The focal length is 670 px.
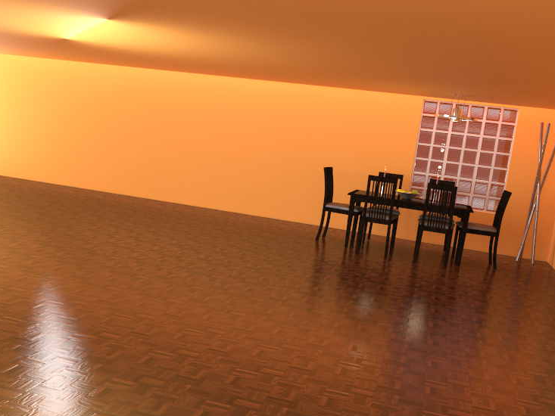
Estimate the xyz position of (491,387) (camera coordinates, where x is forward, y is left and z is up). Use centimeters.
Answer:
(333, -104, -88)

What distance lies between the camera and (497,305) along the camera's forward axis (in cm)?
523

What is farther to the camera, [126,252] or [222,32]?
[126,252]

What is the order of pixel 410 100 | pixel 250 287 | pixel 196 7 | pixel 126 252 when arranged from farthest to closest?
pixel 410 100
pixel 126 252
pixel 250 287
pixel 196 7

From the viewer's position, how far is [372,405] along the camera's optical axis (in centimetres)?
288

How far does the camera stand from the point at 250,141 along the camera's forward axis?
8.74m

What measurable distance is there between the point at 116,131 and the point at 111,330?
6.17 m

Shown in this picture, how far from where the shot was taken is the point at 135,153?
913cm

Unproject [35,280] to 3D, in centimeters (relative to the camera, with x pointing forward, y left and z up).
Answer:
(415, 153, -46)

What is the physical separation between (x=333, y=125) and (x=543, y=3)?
5.82 meters

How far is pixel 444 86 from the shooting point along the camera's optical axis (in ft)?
20.9

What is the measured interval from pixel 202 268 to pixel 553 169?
474 cm

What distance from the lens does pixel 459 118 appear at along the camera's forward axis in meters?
6.95

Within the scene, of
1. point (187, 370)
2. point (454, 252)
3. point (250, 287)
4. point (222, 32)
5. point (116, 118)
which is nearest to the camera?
point (187, 370)

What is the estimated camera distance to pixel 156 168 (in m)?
9.07

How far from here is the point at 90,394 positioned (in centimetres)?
259

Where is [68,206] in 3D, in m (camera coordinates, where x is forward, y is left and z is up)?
(7.43, 2.35, 0.01)

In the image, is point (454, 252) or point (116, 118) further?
point (116, 118)

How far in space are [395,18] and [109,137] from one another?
21.6 ft

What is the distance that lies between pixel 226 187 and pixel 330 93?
1822 mm

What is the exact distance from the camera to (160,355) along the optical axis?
3.12m

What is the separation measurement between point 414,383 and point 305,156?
219 inches

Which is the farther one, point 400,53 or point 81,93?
point 81,93
